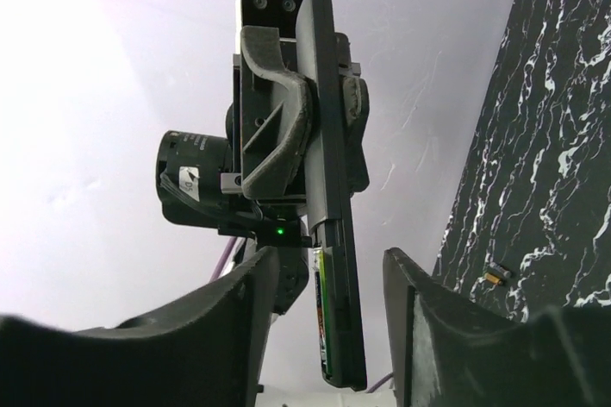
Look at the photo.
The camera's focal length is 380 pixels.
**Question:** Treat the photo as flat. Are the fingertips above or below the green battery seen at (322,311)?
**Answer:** above

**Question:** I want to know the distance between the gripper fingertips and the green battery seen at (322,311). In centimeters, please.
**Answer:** 2.9 cm

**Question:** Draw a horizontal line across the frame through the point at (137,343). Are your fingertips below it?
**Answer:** no

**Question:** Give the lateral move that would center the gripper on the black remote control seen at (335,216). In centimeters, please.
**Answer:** 0.4 cm to the right

